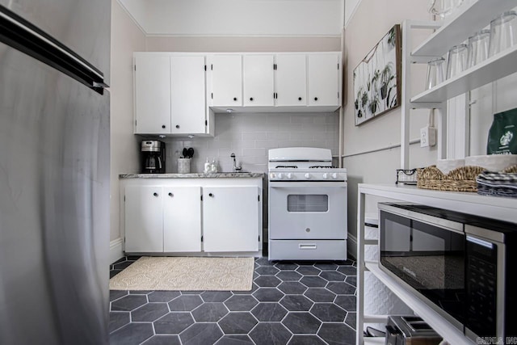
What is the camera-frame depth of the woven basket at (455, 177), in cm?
61.6
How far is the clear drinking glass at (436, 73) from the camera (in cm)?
93.3
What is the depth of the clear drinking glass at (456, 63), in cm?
85.6
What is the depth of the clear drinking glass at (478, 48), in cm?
74.9
